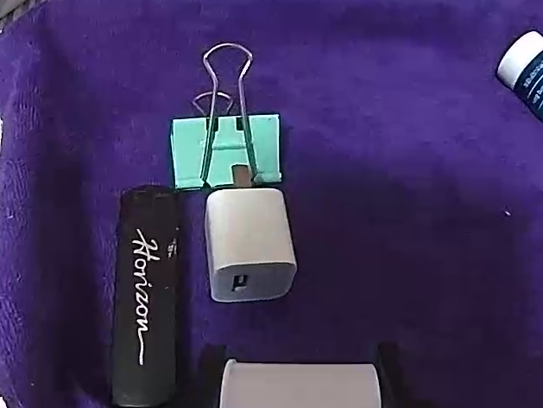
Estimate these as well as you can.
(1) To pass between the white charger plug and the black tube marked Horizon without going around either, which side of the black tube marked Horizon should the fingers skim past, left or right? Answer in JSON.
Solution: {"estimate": "right"}
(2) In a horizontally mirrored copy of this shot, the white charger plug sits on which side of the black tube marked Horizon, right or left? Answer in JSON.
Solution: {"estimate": "left"}
